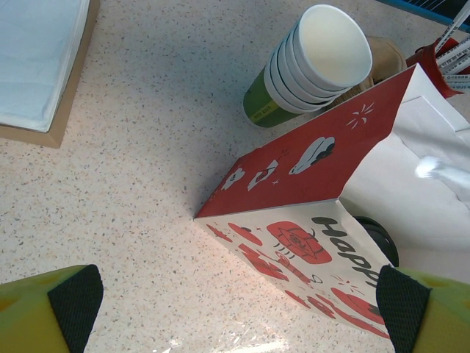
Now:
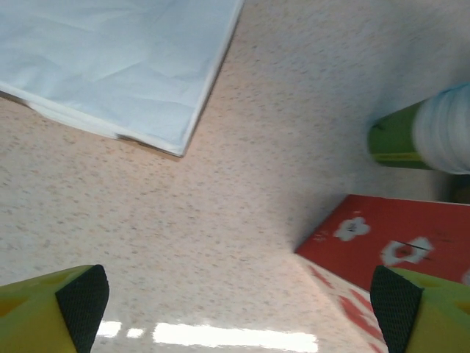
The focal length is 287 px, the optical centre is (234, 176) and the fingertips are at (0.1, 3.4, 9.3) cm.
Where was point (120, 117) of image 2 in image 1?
out of view
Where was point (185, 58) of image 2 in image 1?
[37, 42]
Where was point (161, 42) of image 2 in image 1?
[10, 29]
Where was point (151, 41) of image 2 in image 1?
out of view
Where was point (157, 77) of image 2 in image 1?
[8, 60]
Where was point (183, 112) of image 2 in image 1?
[42, 90]
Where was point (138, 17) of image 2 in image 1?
out of view
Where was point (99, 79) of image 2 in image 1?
out of view
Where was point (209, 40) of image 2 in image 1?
[61, 25]
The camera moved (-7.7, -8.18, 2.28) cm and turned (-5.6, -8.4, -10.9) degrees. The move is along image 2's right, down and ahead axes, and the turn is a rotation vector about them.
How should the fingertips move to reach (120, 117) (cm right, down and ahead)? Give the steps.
Match in image 1: out of view, so can't triangulate
Depth by eye ≈ 25.4 cm
Right of the camera = (x − centre x) × depth / focal length = (120 − 234) × 25.4 / 287 = -10.1 cm
Down from the camera = (y − centre y) × depth / focal length = (117 − 176) × 25.4 / 287 = -5.2 cm
Offset = (right, down, depth) − fingertips = (-10.1, -5.2, 25.4) − (0.1, 3.4, 9.3) = (-10.2, -8.6, 16.1) cm
Between the fingers? no
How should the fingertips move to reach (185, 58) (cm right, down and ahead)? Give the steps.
Match in image 1: (37, 42)
Lens distortion: small
Corrected for the turn = (37, 42) rotated by (5.6, 8.4, 10.9) degrees = (114, -12)
Disparity in x = 114 − 185 = -71 px
Pixels from centre = 114 − 234 = -120 px
Depth = (focal length × move right − pixels from centre × move ahead) / disparity = (287 × (-7.7) − (-120) × 2.28) / (-71) = (-2209.9 − (-273.6)) / (-71) = -1936.3 / (-71) = 27.3 cm
Right of the camera = (x − centre x) × depth / focal length = (185 − 234) × 27.3 / 287 = -4.7 cm
Down from the camera = (y − centre y) × depth / focal length = (58 − 176) × 27.3 / 287 = -11.2 cm
Offset = (right, down, depth) − fingertips = (-4.7, -11.2, 27.3) − (0.1, 3.4, 9.3) = (-4.8, -14.6, 18.0) cm
Between the fingers? no
